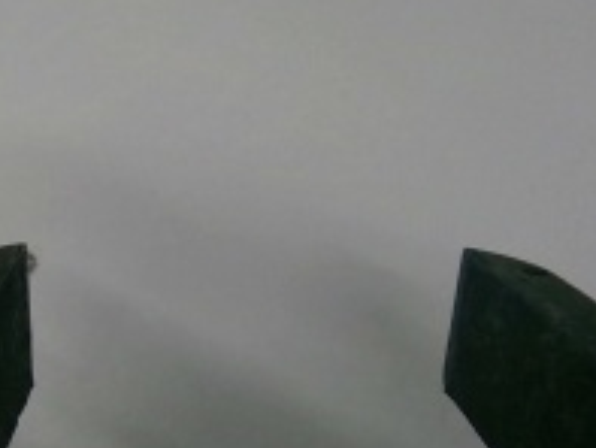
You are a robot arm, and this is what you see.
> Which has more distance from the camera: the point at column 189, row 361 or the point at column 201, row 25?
the point at column 201, row 25
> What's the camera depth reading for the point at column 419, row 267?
about 6.1in
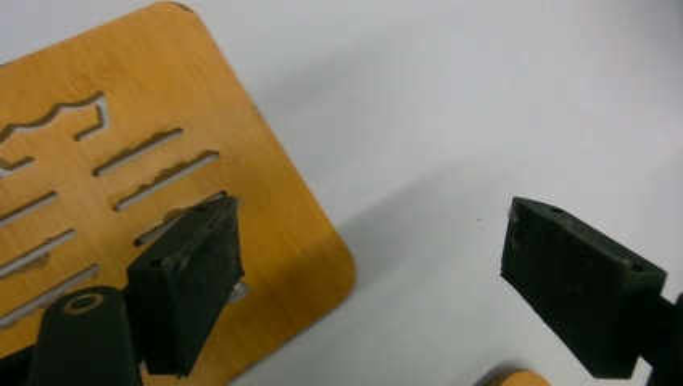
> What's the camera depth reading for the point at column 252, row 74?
about 5.9in
